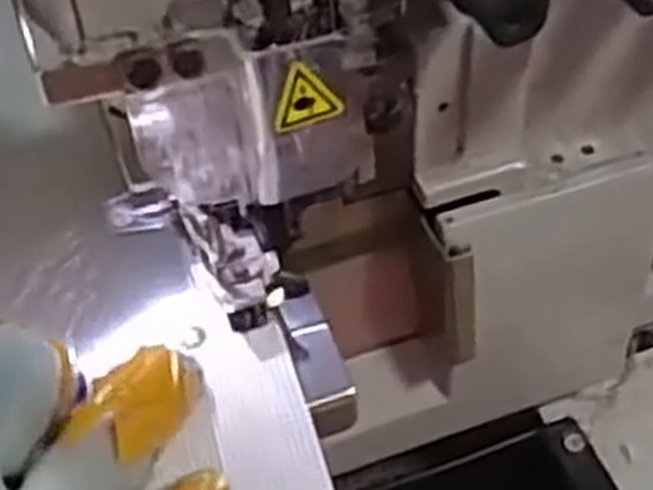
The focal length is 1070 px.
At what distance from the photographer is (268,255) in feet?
0.946

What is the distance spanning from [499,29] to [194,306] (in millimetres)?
114

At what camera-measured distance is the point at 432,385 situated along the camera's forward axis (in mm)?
340

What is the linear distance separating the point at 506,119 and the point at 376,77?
0.046 m

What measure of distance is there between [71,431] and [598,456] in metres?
0.209

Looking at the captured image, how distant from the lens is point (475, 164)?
298 mm

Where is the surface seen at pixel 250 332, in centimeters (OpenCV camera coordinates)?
(-1.9, 2.3, 27.9)

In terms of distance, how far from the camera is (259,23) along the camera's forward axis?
0.256m

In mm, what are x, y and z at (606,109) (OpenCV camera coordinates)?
(84, -41, 316)

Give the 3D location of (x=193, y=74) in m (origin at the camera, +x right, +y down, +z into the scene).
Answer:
(-0.029, -0.038, 0.243)

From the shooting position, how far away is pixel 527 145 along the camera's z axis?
30.5 centimetres

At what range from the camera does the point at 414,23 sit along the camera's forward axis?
26.2 centimetres

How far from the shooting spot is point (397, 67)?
268 mm

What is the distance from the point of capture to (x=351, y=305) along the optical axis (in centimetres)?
32.2

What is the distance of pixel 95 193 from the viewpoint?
317 millimetres
